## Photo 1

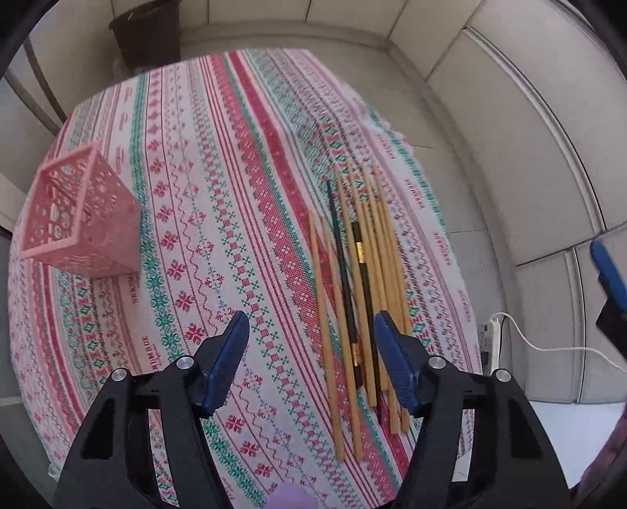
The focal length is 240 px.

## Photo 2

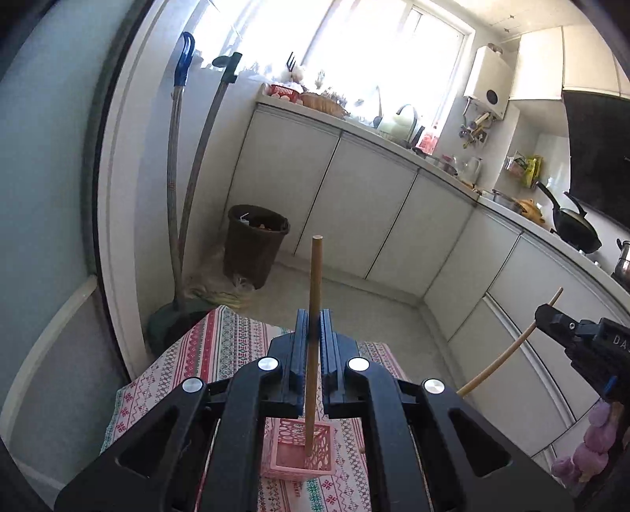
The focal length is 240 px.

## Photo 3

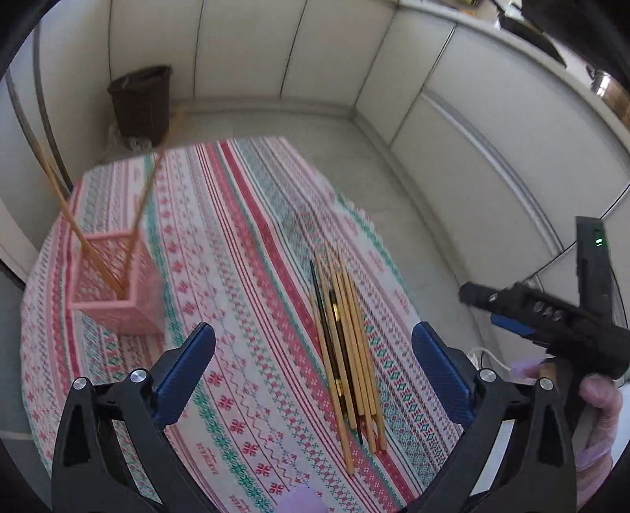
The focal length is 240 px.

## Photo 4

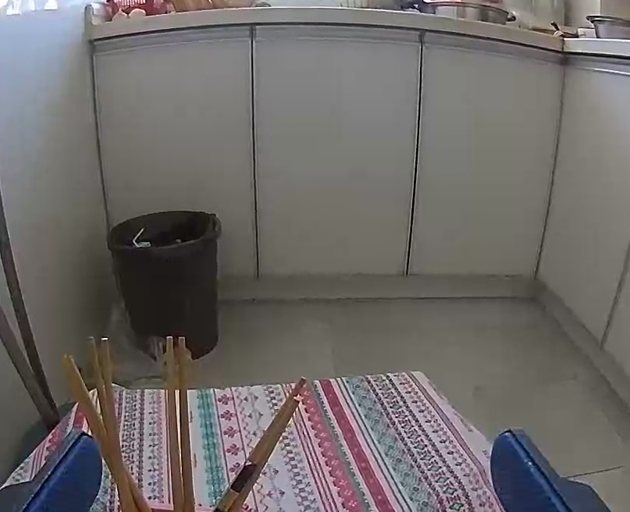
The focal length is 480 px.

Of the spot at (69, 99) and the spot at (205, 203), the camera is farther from the spot at (205, 203).
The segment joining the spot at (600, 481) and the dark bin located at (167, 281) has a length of 947mm.
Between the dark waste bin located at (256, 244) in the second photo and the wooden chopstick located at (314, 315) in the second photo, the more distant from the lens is the dark waste bin.
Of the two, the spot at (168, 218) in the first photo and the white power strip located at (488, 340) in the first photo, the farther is the white power strip located at (488, 340) in the first photo.
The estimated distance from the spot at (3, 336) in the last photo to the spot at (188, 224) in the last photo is 654mm.
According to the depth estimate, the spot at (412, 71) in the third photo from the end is 1264mm from the camera.
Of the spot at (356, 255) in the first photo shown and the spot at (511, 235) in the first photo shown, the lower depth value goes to the spot at (356, 255) in the first photo shown.
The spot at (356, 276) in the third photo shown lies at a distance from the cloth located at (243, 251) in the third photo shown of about 158mm.
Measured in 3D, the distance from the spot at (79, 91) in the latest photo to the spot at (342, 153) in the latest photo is 647mm.
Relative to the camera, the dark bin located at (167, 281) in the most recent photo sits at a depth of 960mm.
